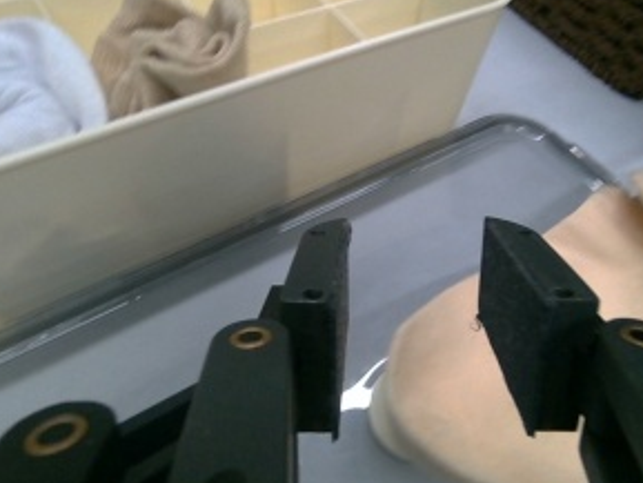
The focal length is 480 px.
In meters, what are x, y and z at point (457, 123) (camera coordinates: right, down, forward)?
(0.073, -0.064, 0.253)

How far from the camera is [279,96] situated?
162 mm

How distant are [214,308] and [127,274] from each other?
36 mm

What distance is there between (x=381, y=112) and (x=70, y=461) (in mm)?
173

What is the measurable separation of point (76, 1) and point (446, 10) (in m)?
0.175

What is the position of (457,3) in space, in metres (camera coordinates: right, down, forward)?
(0.066, -0.115, 0.226)

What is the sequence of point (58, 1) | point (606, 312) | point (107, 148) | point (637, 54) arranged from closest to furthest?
point (107, 148) → point (606, 312) → point (58, 1) → point (637, 54)

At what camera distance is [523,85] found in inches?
10.76

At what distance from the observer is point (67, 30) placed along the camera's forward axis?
236 mm

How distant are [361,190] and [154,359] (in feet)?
0.369

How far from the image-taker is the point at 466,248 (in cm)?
20.9

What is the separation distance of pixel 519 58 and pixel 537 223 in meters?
0.128

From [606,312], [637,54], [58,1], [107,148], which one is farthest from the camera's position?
[637,54]

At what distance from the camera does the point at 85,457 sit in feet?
0.181

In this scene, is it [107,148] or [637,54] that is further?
[637,54]

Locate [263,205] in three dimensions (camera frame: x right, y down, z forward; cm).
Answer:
(-2.4, -1.5, 20.8)

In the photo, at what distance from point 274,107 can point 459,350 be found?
0.103m

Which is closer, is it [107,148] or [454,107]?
[107,148]

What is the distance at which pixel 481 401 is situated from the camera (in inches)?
5.87

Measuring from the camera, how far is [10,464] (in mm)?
55

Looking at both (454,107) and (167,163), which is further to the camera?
(454,107)

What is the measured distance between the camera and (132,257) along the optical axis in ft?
0.619

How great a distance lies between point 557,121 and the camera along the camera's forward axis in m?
0.257
